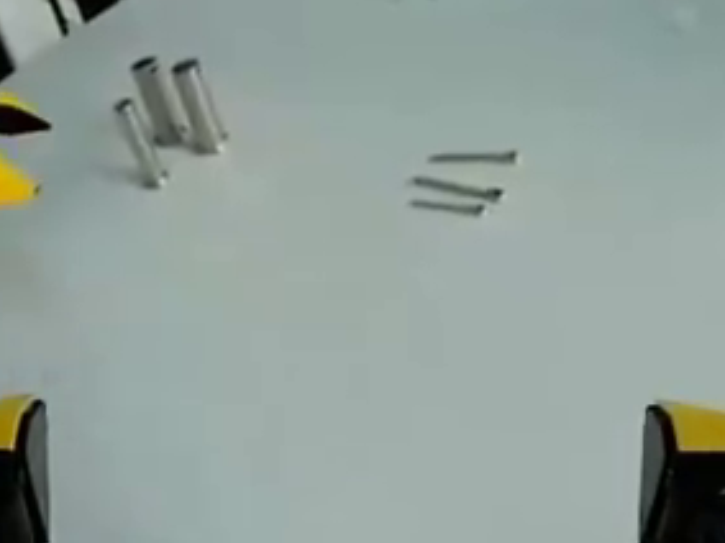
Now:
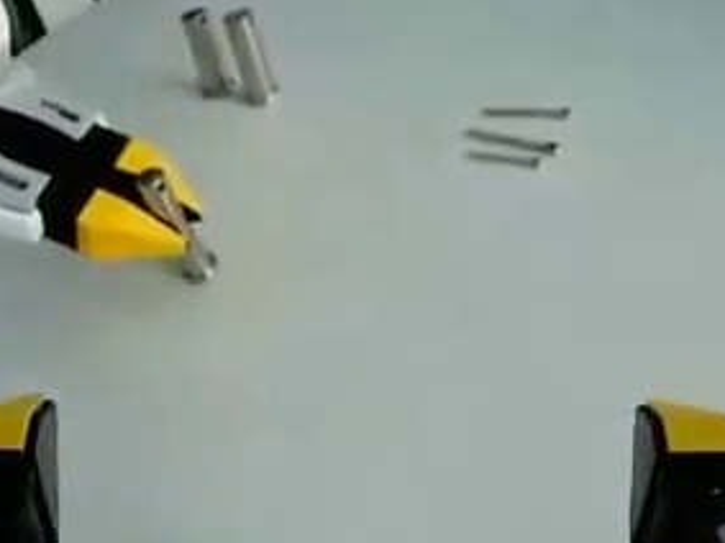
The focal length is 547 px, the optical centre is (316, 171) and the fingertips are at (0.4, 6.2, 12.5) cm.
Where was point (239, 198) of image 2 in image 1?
[190, 249]
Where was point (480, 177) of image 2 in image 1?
[429, 225]
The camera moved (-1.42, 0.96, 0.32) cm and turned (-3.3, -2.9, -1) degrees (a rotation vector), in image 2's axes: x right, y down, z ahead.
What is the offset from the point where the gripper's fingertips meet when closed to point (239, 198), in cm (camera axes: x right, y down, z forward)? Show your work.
Same point in image 1: (190, 249)
Lens distortion: too large to triangulate
Estimated depth ~ 29.9 cm
Right of the camera = (x - centre x) * depth / focal length = (239 - 316) * 29.9 / 547 = -4.2 cm
Down from the camera = (y - centre y) * depth / focal length = (198 - 171) * 29.9 / 547 = 1.5 cm
Offset = (right, down, depth) - fingertips = (-4.2, 1.5, 29.9) - (0.4, 6.2, 12.5) = (-4.6, -4.7, 17.4) cm
If I closed now, would that point be between the fingertips? no
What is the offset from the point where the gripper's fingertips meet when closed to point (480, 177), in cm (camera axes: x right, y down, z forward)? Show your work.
Same point in image 1: (429, 225)
Lens distortion: too large to triangulate
Estimated depth ~ 27.2 cm
Right of the camera ~ 8.4 cm
Down from the camera ~ 0.3 cm
Offset = (right, down, depth) - fingertips = (8.4, 0.3, 27.2) - (0.4, 6.2, 12.5) = (8.0, -5.9, 14.7) cm
If I closed now, would that point be between the fingertips? no
